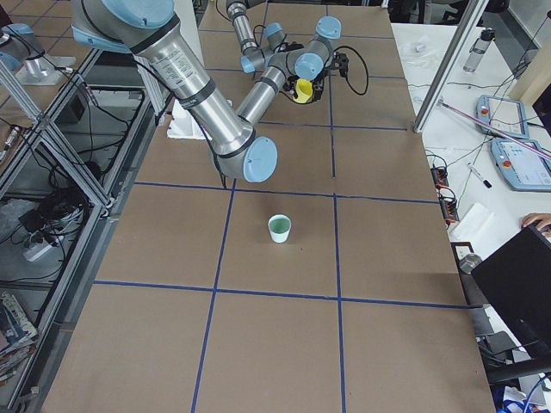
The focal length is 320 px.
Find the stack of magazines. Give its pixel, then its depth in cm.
(18, 335), 151.8 cm
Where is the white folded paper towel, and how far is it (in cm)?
(479, 224), 126.4 cm
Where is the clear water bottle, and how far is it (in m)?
(478, 50), 1.822 m
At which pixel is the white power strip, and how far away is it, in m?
(30, 255), 1.864 m
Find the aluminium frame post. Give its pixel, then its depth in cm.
(474, 15), 101.7 cm
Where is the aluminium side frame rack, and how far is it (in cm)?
(67, 163), 175.9 cm
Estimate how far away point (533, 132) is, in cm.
159.8
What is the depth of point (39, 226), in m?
1.95
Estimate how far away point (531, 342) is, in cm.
85.4
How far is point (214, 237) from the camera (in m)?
1.13
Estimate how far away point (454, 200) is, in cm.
128.5
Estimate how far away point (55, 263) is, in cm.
185.6
